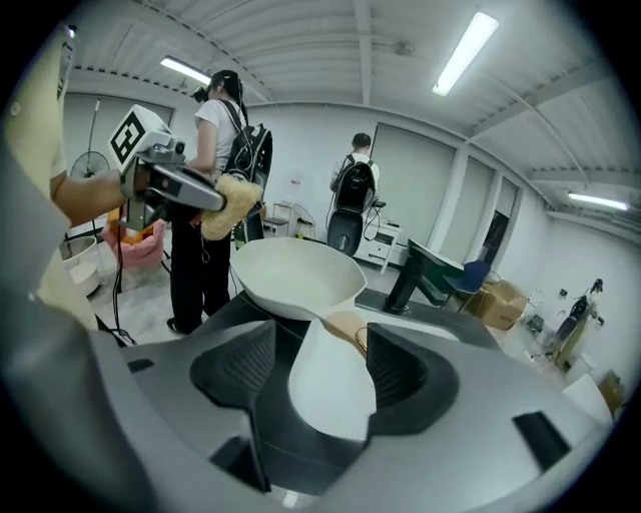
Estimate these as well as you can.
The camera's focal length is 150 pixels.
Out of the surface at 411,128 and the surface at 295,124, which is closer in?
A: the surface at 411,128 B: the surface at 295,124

A

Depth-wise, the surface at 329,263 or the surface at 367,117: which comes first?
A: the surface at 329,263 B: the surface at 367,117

A

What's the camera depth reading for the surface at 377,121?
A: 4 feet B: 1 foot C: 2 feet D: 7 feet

D

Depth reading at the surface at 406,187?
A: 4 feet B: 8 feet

B

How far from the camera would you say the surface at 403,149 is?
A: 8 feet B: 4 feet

A

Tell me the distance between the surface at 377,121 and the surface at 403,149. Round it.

2 feet

